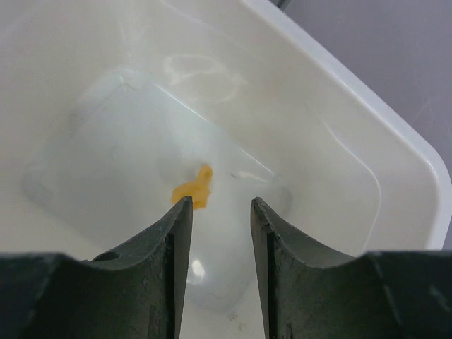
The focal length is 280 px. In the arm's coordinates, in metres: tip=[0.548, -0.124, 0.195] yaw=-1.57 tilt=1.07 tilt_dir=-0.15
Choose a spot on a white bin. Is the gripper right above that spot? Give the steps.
White bin: pixel (110, 82)
Going straight down, the gripper lands at: (179, 210)
Offset right in the image ≈ -0.081 m
Offset up in the image ≈ 0.140 m
Image right, in the arm's axes = (cos(yaw), sin(yaw)) = (cos(-1.57), sin(-1.57)) = (0.001, -1.000)
Image up, in the arm's axes = (-sin(yaw), cos(yaw)) = (1.000, 0.001)
Move = offset right × image right + offset up × image up = -0.081 × (0.001, -1.000) + 0.140 × (1.000, 0.001) = (0.140, 0.081) m
New position = tip + move = (0.548, -0.124) + (0.140, 0.081) = (0.688, -0.043) m
Distance to move = √(0.140² + 0.081²) = 0.162 m
Lined up (within 0.02 m)? 0.162 ≥ 0.02, so no
